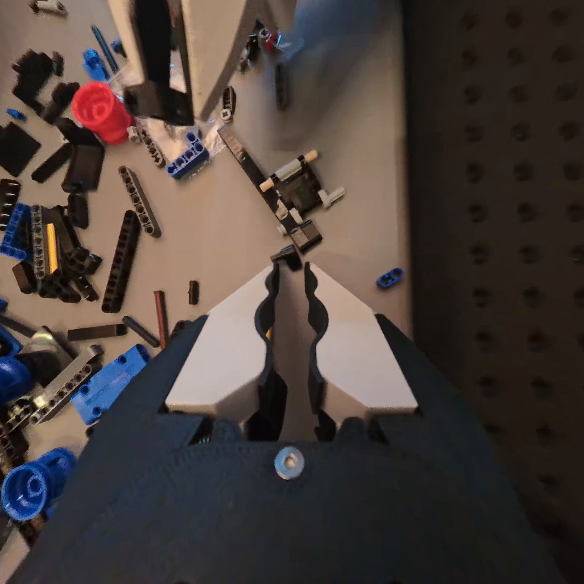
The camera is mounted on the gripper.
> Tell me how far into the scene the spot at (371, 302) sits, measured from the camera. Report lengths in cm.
The camera is 15.0 centimetres from the spot at (371, 302).
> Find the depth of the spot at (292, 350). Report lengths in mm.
Roughly 154 millimetres from the viewpoint.
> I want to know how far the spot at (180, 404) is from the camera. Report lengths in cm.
6.3 centimetres or so.
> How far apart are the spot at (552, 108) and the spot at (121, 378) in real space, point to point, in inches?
It's about 11.4 inches.
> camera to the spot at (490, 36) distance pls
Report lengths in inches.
Close to 5.2 inches.
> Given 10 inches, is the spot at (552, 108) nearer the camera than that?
yes
